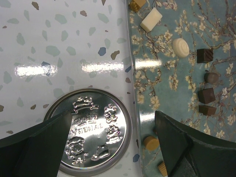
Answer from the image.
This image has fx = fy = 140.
the tray located at column 162, row 92 horizontal side vs hand ... Right.
the embossed silver lid located at column 92, row 136 L-R distance from jaws ... 3.7 centimetres left.
the embossed silver lid located at column 92, row 136 forward offset from fingertips along the gripper's pointing direction ... 1.8 centimetres.
end effector to the tray located at column 162, row 92 axial ... 9.1 centimetres.
